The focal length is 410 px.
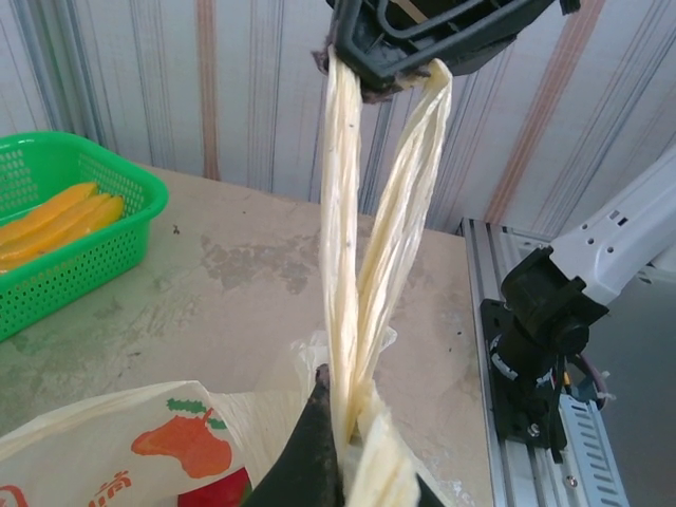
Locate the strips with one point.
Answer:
[343, 243]

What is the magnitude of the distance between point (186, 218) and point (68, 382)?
290 mm

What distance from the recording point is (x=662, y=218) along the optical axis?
0.34 meters

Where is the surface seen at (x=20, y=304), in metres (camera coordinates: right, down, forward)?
(-0.310, 0.053, 0.402)

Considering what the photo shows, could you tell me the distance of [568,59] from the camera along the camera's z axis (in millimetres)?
567

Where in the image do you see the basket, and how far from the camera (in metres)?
(79,259), 0.430 metres

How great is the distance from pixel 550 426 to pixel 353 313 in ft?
1.41

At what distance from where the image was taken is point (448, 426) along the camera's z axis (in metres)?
0.42

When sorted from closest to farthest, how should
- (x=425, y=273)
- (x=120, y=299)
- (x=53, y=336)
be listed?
1. (x=53, y=336)
2. (x=120, y=299)
3. (x=425, y=273)

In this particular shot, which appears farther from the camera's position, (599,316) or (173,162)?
(173,162)

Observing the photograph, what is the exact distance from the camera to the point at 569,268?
380mm

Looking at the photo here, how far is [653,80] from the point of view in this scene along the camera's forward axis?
56.3 cm

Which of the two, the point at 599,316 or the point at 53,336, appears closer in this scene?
the point at 599,316

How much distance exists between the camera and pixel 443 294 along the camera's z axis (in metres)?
0.57

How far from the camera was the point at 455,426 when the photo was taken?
420 millimetres

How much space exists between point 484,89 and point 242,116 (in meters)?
0.39

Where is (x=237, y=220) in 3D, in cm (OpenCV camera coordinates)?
(-14.9, -4.7, 63.5)

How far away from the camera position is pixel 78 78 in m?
0.70

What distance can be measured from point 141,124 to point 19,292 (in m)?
0.45
